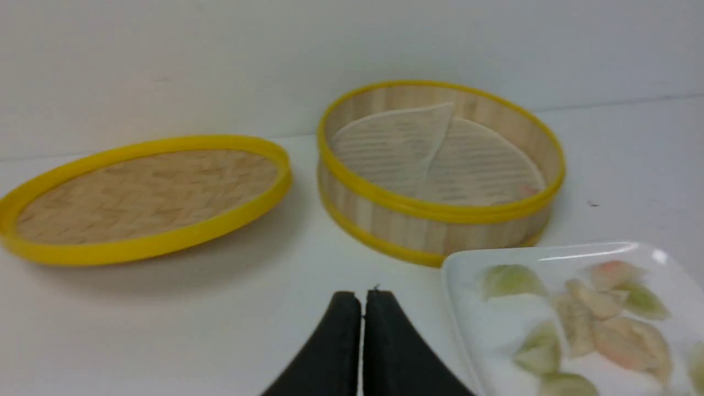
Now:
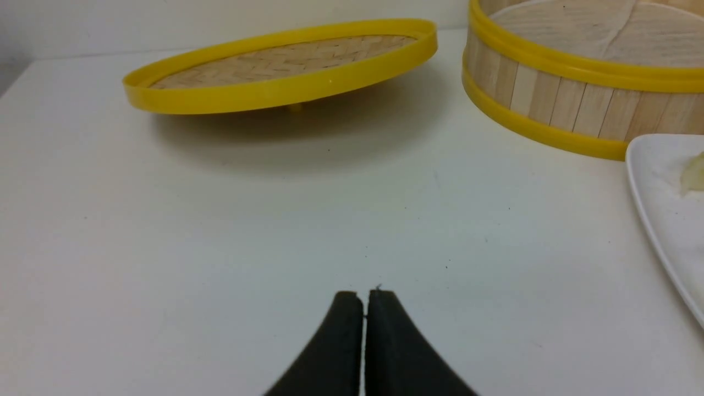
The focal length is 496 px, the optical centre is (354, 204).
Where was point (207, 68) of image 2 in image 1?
[74, 185]
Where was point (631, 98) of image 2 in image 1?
[442, 226]
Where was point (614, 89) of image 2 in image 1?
[428, 220]
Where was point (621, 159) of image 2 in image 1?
[441, 266]
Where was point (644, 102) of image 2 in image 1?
[451, 229]
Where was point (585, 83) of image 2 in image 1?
[408, 215]
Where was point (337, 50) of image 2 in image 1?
[205, 163]
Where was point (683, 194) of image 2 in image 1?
[485, 300]
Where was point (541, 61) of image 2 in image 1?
[375, 195]
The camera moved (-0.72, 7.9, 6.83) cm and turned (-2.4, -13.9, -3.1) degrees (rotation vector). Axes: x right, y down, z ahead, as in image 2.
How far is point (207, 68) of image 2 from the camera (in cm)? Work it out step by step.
Match in image 1: (74, 185)
Lens distortion: small
Without the rotation = (74, 185) rotated by (2.4, 13.9, 3.1) degrees = (217, 156)
Shift in y = 156 − 68 = 88 px
Pixels from centre = 156 − 204 = -48 px
Depth = (focal length × move down − pixels from centre × move ahead) / shift = (496 × 7.9 − (-48) × 6.83) / 88 = (3918.4 − (-327.84)) / 88 = 4246.24 / 88 = 48.3 cm
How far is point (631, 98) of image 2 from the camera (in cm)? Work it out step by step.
Match in image 1: (442, 226)
Lens distortion: small
Without the rotation = (442, 226) rotated by (2.4, 13.9, 3.1) degrees = (573, 215)
Shift in y = 215 − 98 = 117 px
Pixels from centre = 215 − 204 = 11 px
Depth = (focal length × move down − pixels from centre × move ahead) / shift = (496 × 7.9 − 11 × 6.83) / 117 = (3918.4 − 75.13) / 117 = 3843.27 / 117 = 32.8 cm
